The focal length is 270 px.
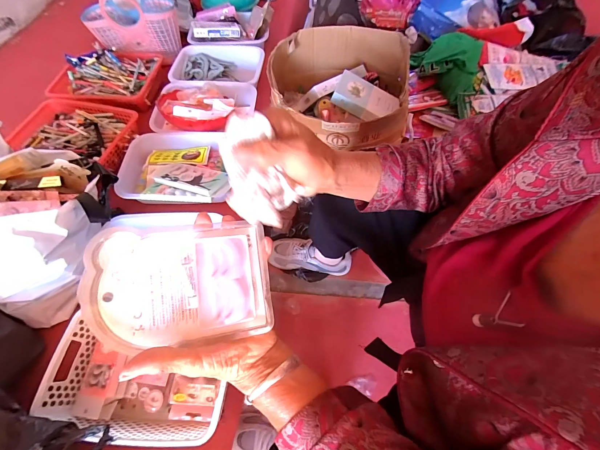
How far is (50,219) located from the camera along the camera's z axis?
47.4 centimetres

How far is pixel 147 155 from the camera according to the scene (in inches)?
30.02

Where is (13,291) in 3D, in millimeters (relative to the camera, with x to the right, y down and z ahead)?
(-532, 124, 504)

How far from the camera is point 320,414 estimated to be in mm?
227

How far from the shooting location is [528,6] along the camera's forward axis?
123.7 centimetres

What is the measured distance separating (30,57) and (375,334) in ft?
5.779

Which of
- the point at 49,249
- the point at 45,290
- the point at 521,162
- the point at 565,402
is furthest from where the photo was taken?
the point at 45,290

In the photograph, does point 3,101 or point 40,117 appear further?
point 3,101

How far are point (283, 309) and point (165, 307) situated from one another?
555 millimetres

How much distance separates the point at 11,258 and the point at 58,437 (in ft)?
0.977

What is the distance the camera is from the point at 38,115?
82.6 centimetres

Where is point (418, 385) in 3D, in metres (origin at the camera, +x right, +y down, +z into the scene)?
(0.127, 0.172, 0.291)

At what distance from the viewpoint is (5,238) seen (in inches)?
17.20

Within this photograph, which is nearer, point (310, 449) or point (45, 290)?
point (310, 449)

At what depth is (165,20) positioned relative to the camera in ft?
2.966

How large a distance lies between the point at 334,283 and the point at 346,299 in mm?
59

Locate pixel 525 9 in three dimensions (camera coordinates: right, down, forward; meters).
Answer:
(1.032, -0.989, 1.248)

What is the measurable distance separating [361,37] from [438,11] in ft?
2.046

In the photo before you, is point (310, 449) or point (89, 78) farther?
point (89, 78)

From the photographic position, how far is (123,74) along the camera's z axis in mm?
895

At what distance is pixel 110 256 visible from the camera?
22.8 centimetres

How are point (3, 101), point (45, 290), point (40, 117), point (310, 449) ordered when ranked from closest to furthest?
point (310, 449) < point (45, 290) < point (40, 117) < point (3, 101)

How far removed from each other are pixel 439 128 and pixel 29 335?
1.189 m
